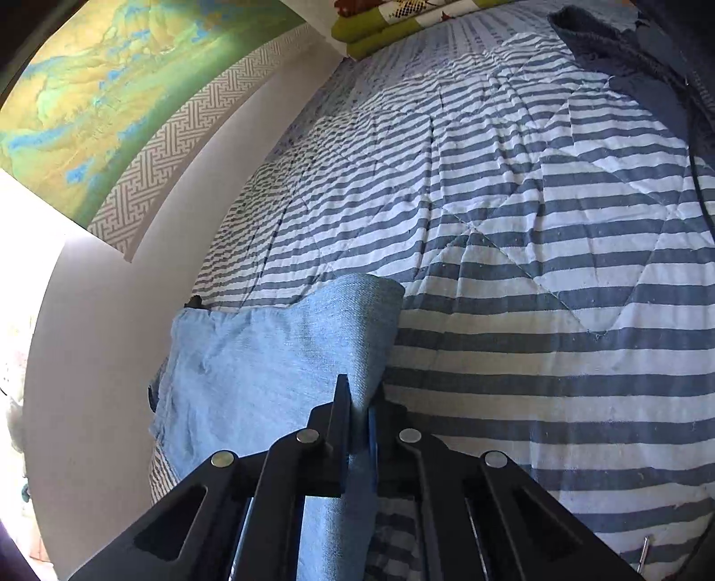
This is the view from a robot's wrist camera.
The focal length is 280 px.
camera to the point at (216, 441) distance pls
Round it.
It's about 25 cm away.
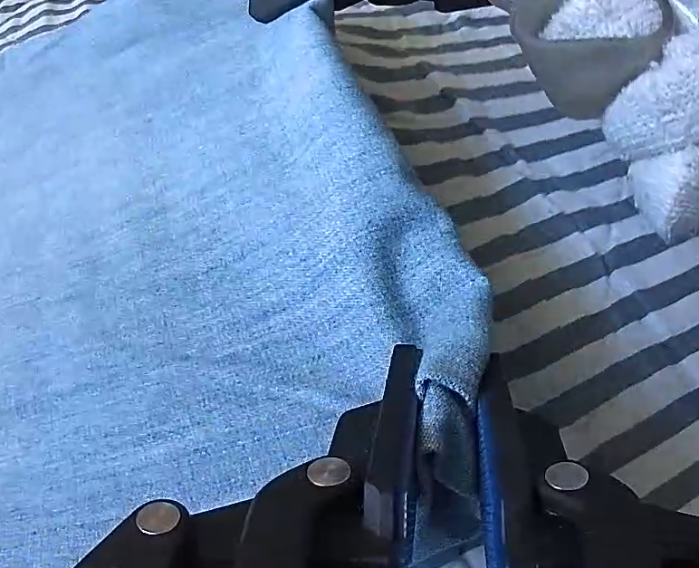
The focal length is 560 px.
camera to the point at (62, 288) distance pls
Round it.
It's about 19 cm away.
